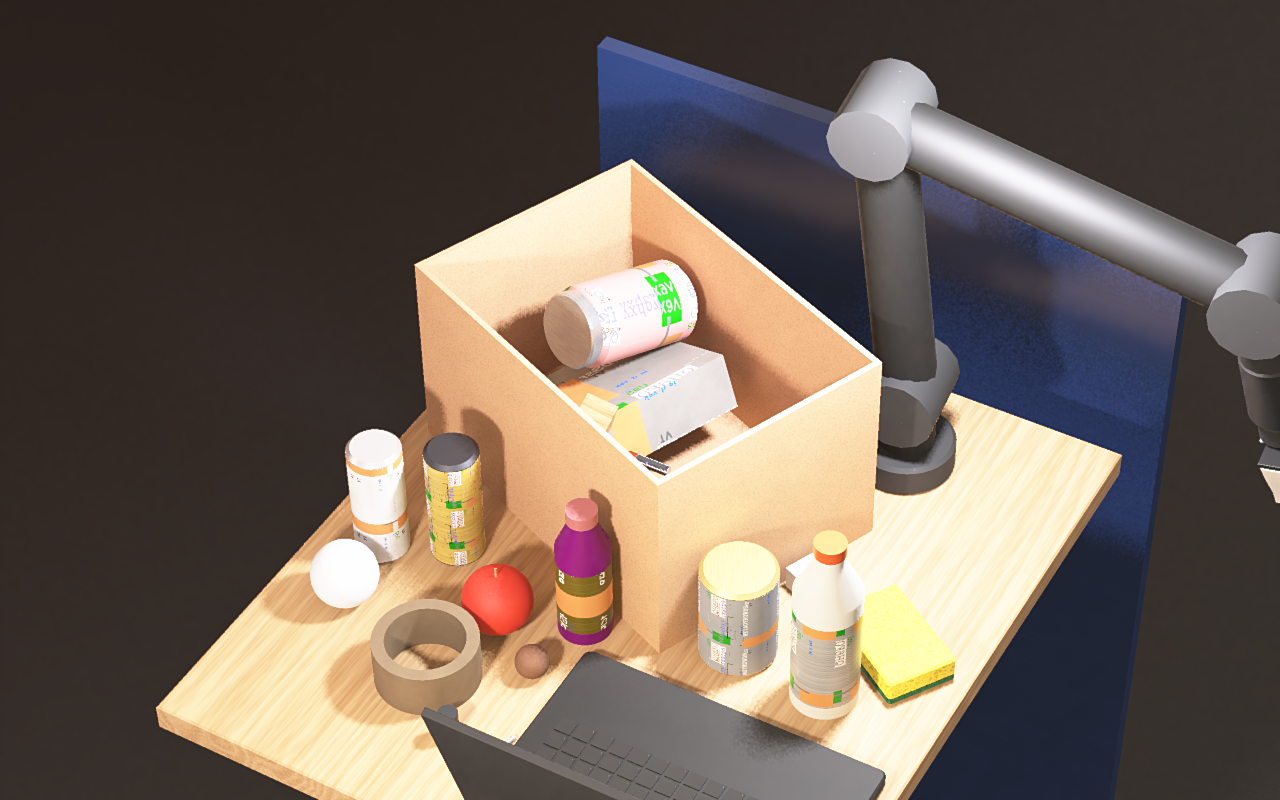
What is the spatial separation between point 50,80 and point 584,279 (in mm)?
2137

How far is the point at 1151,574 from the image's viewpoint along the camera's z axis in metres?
4.124

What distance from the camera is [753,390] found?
3.007 m

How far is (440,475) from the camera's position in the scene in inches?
111.47

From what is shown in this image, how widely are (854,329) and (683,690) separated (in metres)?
0.598

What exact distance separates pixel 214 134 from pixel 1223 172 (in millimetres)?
1593

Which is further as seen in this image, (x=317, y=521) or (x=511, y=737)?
(x=317, y=521)

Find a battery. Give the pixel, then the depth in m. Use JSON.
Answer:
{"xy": [652, 464], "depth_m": 2.901}

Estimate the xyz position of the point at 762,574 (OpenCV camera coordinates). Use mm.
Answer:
(111, 158, 2753)

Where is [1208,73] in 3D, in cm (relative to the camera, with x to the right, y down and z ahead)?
(92.2, -52.9, 493.7)

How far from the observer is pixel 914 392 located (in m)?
2.898

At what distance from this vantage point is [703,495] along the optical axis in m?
2.734

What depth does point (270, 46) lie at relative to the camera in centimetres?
502.2

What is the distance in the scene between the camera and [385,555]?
2.910 meters

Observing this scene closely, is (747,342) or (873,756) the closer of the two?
(873,756)

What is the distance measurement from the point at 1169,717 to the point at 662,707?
1352 millimetres

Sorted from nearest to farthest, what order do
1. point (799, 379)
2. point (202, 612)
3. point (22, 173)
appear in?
point (799, 379) < point (202, 612) < point (22, 173)

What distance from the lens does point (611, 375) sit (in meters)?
2.987
